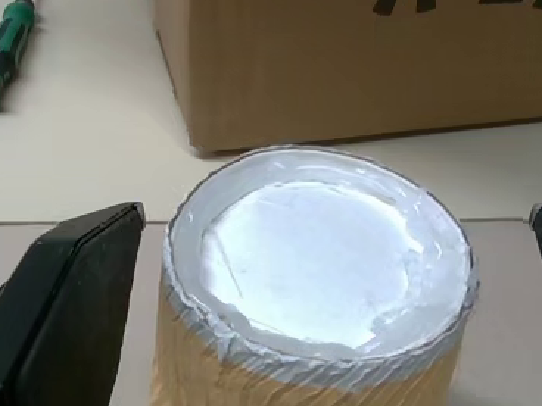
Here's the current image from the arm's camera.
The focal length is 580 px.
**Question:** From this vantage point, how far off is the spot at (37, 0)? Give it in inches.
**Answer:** 14.2 in

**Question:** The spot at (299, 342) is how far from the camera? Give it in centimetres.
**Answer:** 8.1 cm

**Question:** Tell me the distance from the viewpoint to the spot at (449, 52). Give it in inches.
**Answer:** 9.5 in

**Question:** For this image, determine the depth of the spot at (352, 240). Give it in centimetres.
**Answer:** 10.0 cm

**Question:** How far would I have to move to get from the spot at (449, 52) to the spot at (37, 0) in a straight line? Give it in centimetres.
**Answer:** 25.8 cm

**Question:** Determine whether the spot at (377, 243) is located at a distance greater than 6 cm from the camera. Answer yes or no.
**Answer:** yes

